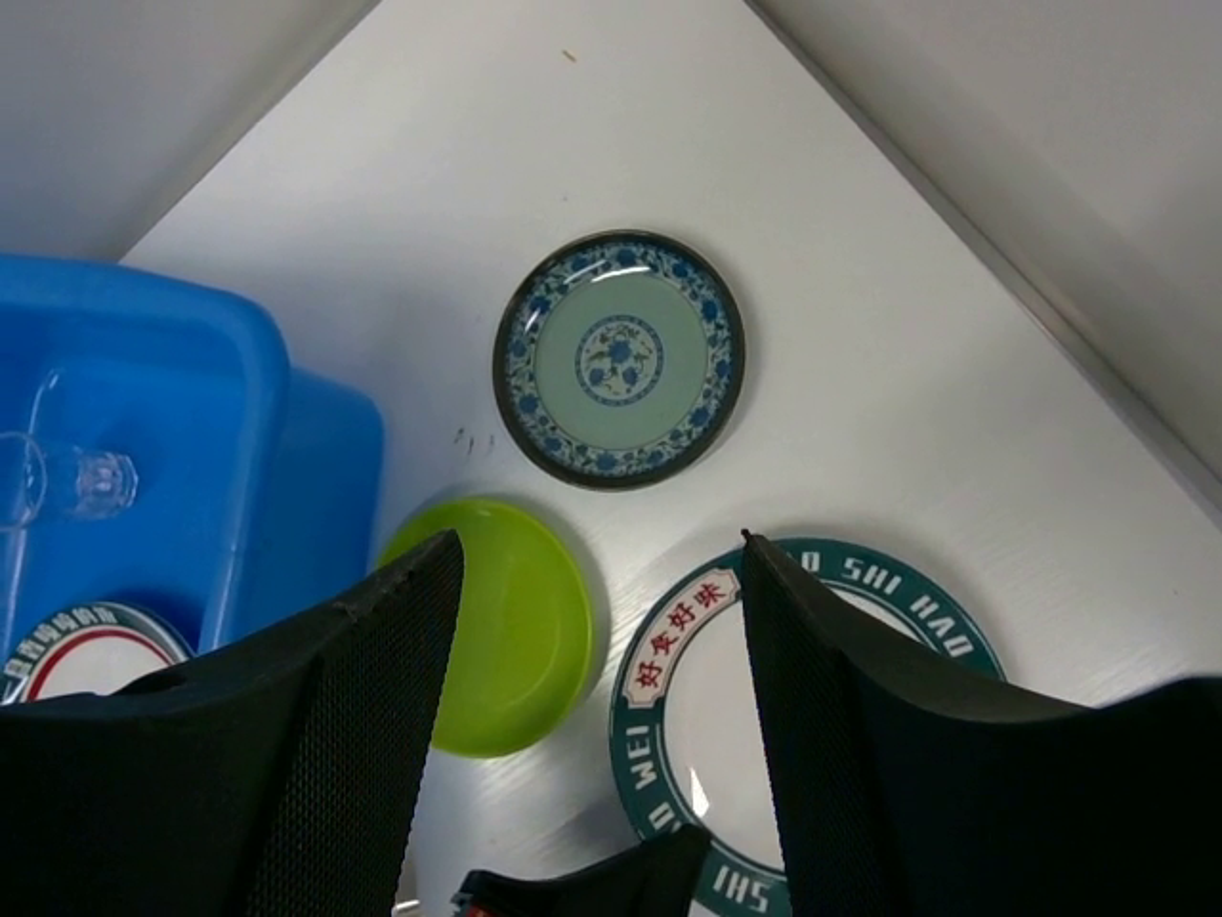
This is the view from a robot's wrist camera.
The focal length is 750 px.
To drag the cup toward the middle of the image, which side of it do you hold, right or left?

right

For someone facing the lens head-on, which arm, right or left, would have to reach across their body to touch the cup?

left

